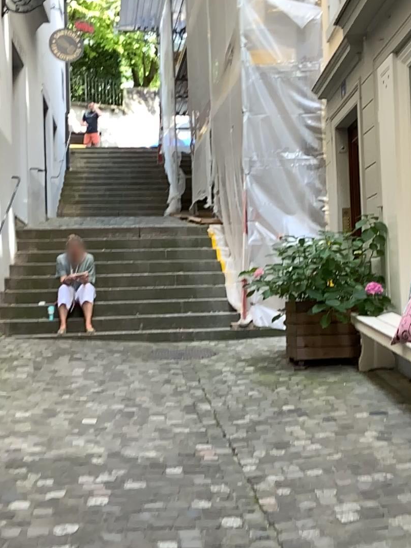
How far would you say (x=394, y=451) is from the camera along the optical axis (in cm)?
419

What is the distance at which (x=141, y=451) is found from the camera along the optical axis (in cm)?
444

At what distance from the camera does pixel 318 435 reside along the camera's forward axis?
15.0 ft

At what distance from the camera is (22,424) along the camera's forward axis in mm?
5034

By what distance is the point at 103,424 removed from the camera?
16.4 feet

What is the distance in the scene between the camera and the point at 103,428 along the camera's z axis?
4914mm
